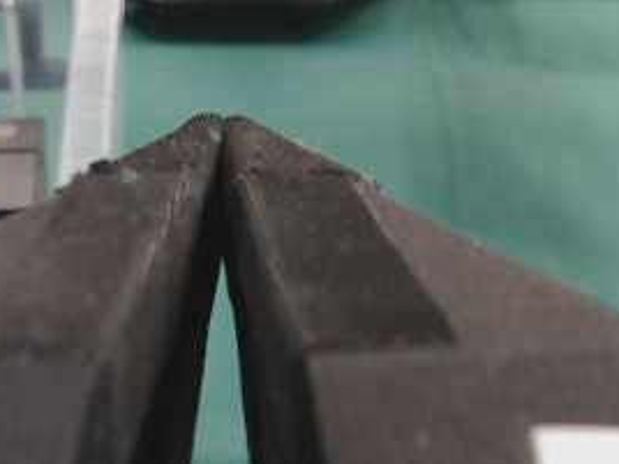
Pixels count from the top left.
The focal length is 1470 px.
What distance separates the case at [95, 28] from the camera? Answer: Roughly 45.9 centimetres.
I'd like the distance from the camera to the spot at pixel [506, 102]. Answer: Roughly 73.8 centimetres.
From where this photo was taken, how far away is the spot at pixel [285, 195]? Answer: I'd estimate 13.0 centimetres.
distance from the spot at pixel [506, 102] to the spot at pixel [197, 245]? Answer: Around 60.6 centimetres.
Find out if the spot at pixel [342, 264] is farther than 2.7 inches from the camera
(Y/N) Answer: Y
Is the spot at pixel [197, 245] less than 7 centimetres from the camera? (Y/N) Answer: N
